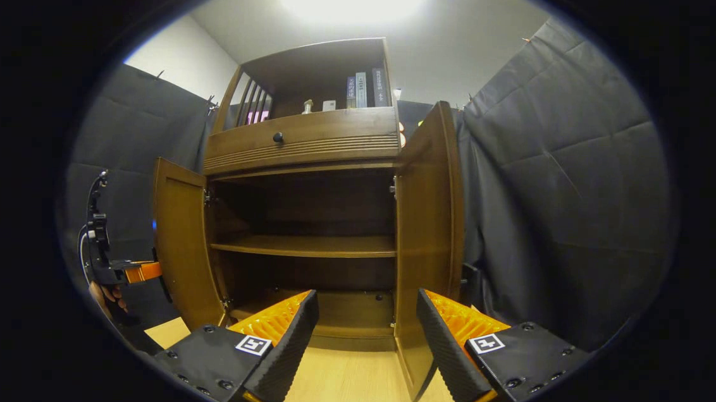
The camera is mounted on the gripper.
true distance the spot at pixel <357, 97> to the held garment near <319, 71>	Not in this picture.
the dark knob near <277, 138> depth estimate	44.6 cm.
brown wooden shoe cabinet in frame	Yep.
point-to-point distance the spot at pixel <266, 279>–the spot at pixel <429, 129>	92.6 cm.
